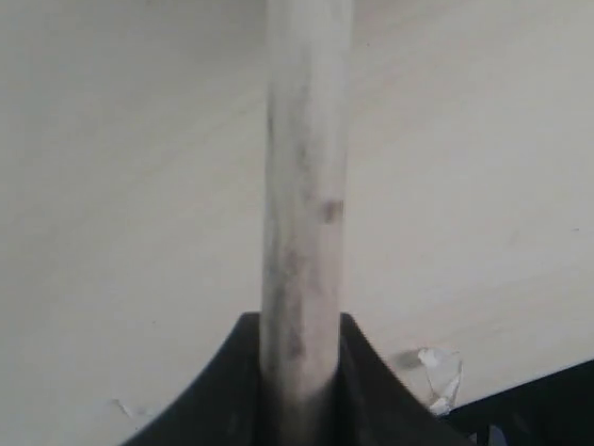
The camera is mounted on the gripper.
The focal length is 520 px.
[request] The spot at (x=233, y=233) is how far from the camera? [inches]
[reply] 11.0 inches
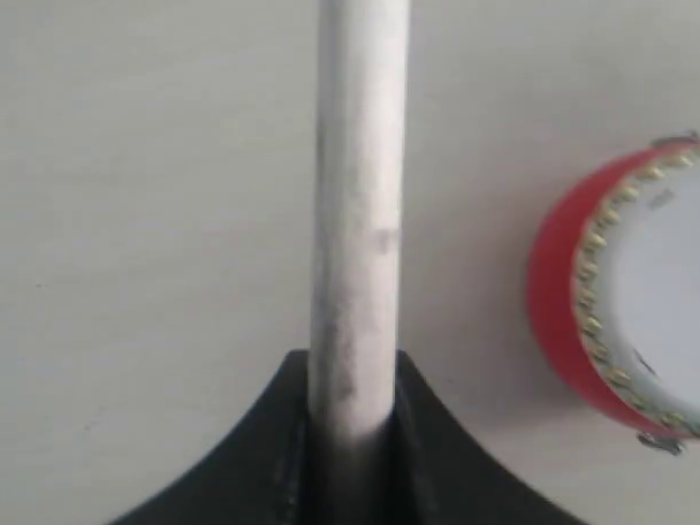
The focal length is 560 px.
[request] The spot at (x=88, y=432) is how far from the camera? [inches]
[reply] 14.0 inches
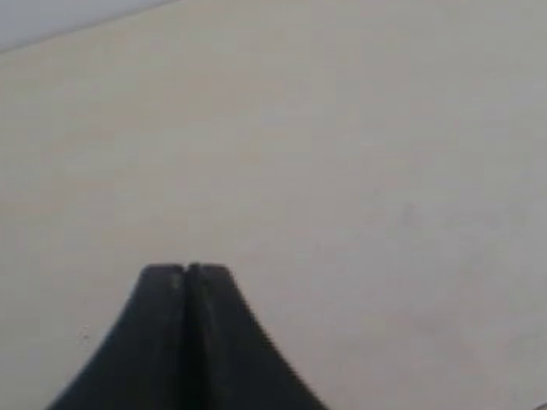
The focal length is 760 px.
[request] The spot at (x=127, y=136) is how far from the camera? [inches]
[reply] 17.6 inches
